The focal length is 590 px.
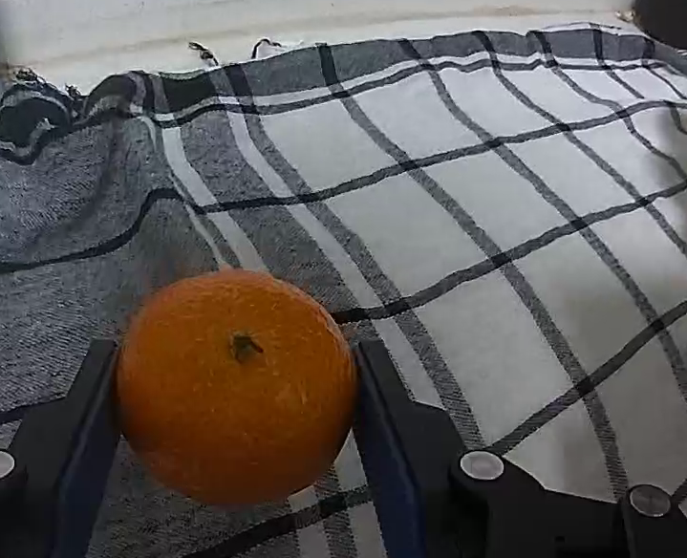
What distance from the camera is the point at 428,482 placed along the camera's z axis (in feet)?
0.26

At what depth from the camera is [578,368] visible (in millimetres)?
210

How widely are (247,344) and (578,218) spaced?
212 mm

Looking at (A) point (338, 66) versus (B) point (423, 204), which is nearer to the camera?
(B) point (423, 204)

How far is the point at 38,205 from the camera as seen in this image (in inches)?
7.80

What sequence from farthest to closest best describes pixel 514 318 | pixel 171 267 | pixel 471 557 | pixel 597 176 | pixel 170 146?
pixel 597 176 → pixel 170 146 → pixel 514 318 → pixel 171 267 → pixel 471 557

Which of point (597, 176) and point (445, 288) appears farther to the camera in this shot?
point (597, 176)

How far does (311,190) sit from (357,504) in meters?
0.13

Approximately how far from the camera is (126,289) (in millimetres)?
194

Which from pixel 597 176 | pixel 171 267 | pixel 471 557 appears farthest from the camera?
pixel 597 176

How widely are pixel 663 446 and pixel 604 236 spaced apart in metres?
0.10

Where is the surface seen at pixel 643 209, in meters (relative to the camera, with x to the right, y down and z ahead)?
(0.157, -0.030, 0.276)

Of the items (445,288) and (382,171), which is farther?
(382,171)

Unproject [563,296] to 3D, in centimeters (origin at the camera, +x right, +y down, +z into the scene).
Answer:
(9.1, 0.9, 23.0)

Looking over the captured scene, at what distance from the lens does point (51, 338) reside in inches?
6.92

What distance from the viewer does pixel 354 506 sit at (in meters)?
0.17

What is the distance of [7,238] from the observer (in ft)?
0.62

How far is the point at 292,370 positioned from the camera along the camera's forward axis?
0.321 feet

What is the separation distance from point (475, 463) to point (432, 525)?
0.01 meters

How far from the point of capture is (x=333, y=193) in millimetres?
245

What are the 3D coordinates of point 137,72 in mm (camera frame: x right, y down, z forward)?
(-96, -97, 252)

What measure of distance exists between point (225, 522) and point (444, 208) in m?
0.16

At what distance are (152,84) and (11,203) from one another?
3.78 inches
